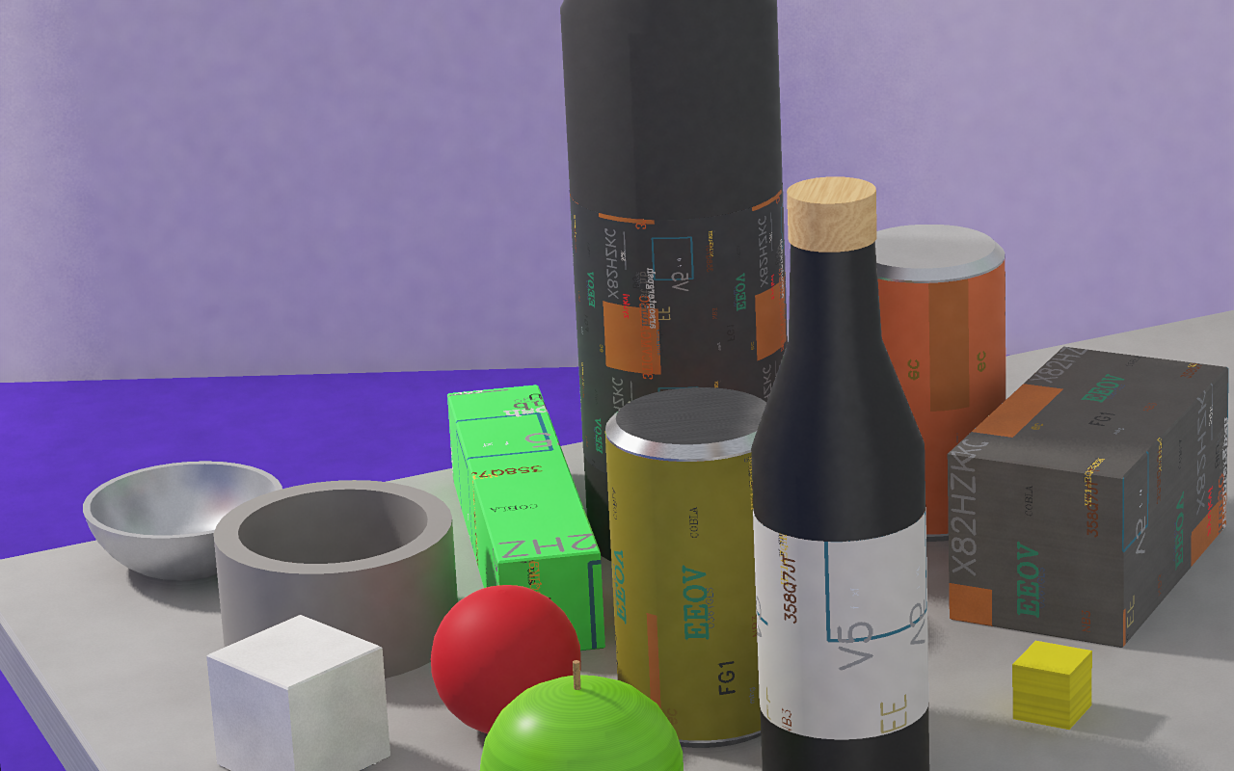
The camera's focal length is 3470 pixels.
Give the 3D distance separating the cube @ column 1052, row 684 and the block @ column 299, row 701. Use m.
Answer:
Taking depth into account, the cube @ column 1052, row 684 and the block @ column 299, row 701 are 0.28 m apart.
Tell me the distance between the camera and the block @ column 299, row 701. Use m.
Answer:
In this image, the depth of the block @ column 299, row 701 is roughly 1.26 m.
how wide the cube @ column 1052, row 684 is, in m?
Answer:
The cube @ column 1052, row 684 is approximately 0.03 m in width.
